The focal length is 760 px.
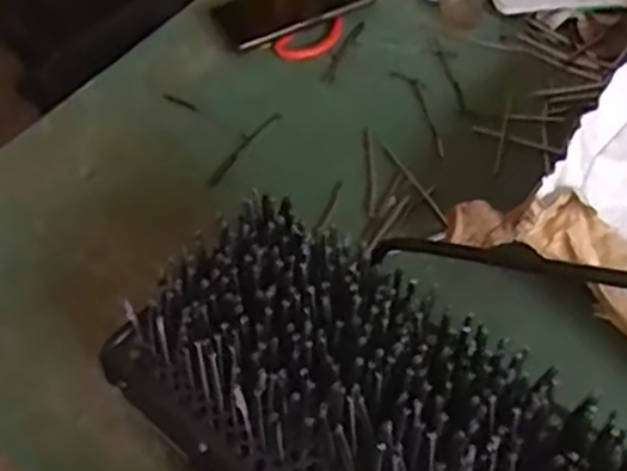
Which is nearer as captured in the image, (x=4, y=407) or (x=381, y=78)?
(x=4, y=407)

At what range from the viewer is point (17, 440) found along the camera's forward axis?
1.758 feet

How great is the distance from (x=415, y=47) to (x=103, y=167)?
32.2 cm

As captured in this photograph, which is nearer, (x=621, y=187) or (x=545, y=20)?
(x=621, y=187)

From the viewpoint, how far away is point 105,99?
0.717 meters

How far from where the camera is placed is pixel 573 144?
547mm

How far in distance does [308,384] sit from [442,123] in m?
0.365

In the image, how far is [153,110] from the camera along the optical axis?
0.712 metres

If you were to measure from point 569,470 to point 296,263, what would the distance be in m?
0.180

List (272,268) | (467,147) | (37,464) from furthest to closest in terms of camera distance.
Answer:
(467,147) → (37,464) → (272,268)

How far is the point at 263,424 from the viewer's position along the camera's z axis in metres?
0.410

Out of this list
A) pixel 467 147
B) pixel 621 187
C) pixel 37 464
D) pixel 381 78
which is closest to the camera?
pixel 37 464

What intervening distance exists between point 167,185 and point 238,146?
71 millimetres

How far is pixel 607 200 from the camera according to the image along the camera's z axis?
0.586 meters

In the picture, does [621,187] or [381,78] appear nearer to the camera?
[621,187]

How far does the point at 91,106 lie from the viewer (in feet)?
2.329

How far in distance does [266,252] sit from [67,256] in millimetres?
269

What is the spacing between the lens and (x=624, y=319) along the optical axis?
49.9cm

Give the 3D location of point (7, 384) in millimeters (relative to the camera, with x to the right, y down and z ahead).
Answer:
(-220, 107, 555)

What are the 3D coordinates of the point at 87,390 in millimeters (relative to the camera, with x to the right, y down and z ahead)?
(-160, 110, 546)

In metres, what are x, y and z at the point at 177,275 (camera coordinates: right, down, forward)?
(-0.080, 0.023, 0.450)

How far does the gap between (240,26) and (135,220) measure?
0.759 feet

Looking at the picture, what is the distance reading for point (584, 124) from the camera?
56.1cm
